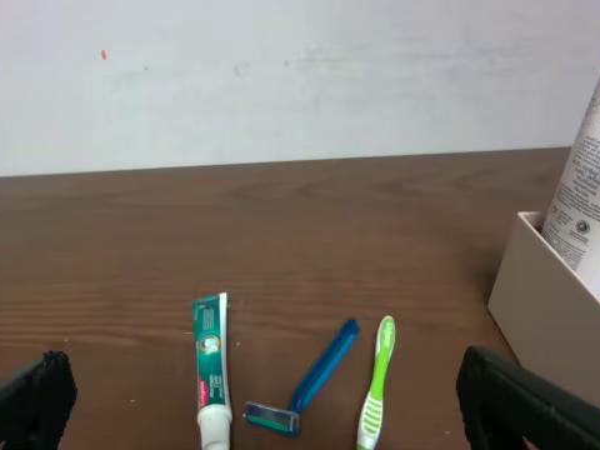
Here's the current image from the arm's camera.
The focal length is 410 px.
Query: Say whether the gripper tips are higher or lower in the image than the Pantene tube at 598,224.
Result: lower
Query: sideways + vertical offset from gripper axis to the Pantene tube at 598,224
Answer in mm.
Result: 197 to the right, 28 down
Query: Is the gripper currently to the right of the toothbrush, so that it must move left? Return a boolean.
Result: false
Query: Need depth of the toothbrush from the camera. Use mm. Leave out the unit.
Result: 250
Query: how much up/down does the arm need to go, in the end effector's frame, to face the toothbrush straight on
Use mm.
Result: 147 down
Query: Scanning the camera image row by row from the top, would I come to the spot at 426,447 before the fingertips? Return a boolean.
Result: false
